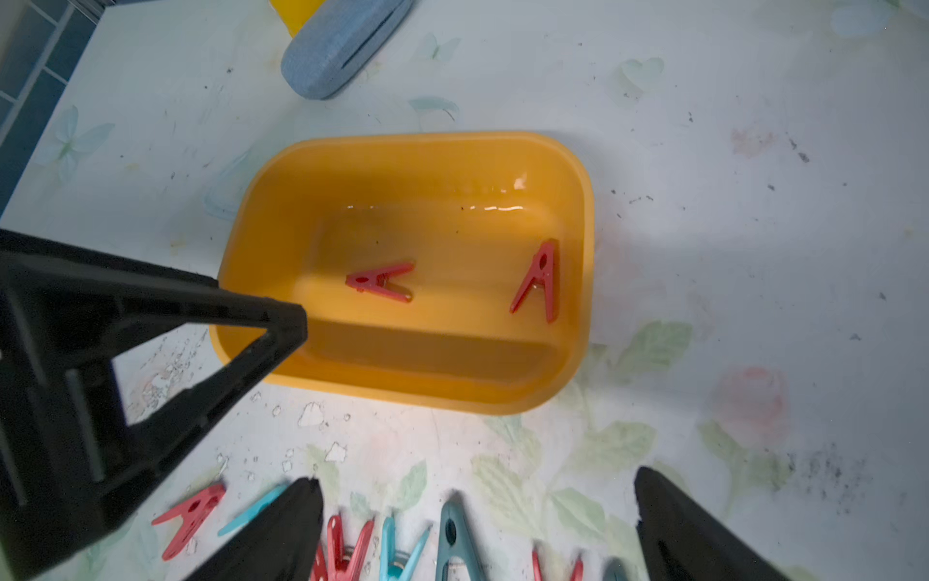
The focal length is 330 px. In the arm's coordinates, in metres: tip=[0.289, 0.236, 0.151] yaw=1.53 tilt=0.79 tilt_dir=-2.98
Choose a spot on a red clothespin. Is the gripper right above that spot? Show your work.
Red clothespin: at (195, 509)
Spot straight below the gripper: (510, 442)
Gap right in the image: about -0.242 m
Gap up in the image: about -0.050 m
Image right, in the arm's axes = (cos(yaw), sin(yaw)) = (cos(1.53), sin(1.53)) = (0.041, 0.999)
Image up, in the arm's axes = (-sin(yaw), cos(yaw)) = (-0.999, 0.041)
Move = gap right * image right + gap up * image up = -0.242 * (0.041, 0.999) + (-0.050) * (-0.999, 0.041) = (0.040, -0.244) m
New position = tip + move = (0.289, 0.236) + (0.040, -0.244) = (0.329, -0.008) m
Length of the move = sqrt(0.040^2 + (-0.244)^2) = 0.247 m
Lined up (within 0.02 m)? 0.247 >= 0.02, so no
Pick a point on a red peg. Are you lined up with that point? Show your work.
Red peg: at (369, 281)
Spot straight below the gripper: (510, 442)
Gap right in the image: about -0.110 m
Gap up in the image: about 0.113 m
Image right, in the arm's axes = (cos(yaw), sin(yaw)) = (cos(1.53), sin(1.53)) = (0.041, 0.999)
Image up, in the arm's axes = (-sin(yaw), cos(yaw)) = (-0.999, 0.041)
Move = gap right * image right + gap up * image up = -0.110 * (0.041, 0.999) + 0.113 * (-0.999, 0.041) = (-0.117, -0.105) m
New position = tip + move = (0.289, 0.236) + (-0.117, -0.105) = (0.172, 0.131) m
Length of the move = sqrt((-0.117)^2 + (-0.105)^2) = 0.157 m
Lined up (within 0.02 m)? 0.157 >= 0.02, so no
